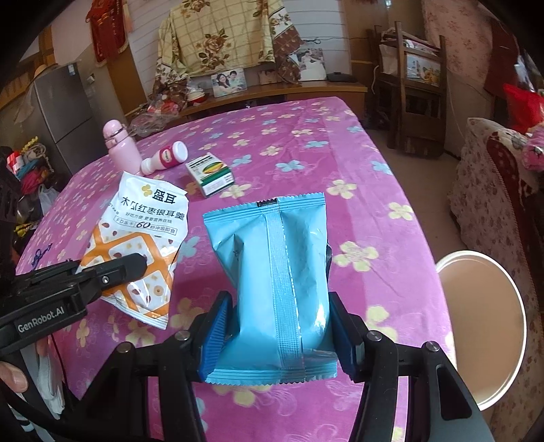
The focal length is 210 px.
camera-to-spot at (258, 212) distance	141 mm
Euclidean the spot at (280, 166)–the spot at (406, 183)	933 mm
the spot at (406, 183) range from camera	920 mm
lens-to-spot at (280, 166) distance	315 mm
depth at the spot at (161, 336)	163 mm
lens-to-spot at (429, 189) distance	861 mm
